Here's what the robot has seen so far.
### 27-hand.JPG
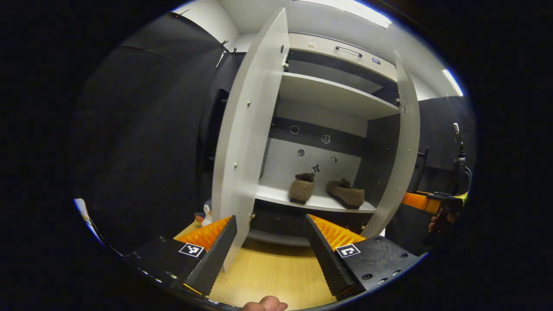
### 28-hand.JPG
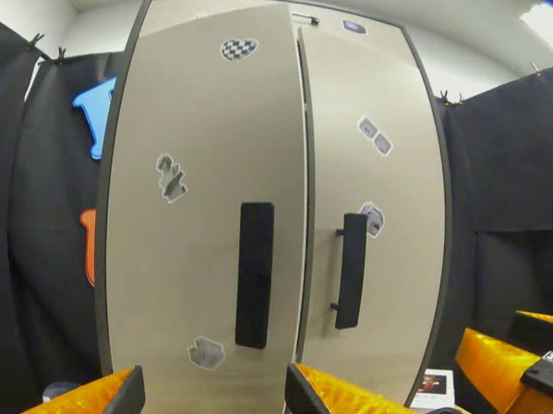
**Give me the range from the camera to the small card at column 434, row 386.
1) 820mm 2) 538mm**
2)

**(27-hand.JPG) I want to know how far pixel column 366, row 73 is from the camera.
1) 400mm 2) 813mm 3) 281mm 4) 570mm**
1)

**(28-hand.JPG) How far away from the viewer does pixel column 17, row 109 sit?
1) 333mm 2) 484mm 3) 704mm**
3)

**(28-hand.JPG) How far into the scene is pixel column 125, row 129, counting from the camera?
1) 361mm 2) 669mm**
1)

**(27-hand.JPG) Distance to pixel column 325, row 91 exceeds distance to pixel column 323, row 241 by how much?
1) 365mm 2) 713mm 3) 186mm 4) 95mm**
1)

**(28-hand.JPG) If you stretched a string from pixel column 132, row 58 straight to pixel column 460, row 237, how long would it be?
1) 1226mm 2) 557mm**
1)

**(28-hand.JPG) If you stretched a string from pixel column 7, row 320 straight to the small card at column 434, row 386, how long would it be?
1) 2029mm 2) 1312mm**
2)

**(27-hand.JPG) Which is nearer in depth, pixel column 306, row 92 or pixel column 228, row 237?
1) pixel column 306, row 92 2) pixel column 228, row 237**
2)

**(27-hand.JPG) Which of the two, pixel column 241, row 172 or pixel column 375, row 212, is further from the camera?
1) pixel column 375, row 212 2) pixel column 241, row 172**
1)

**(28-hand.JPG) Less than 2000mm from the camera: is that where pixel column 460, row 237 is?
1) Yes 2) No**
1)

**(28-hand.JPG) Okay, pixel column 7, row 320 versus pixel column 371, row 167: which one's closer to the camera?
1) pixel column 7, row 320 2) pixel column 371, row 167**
2)

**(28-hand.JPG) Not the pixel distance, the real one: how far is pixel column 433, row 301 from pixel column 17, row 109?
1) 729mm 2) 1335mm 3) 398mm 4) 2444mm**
2)

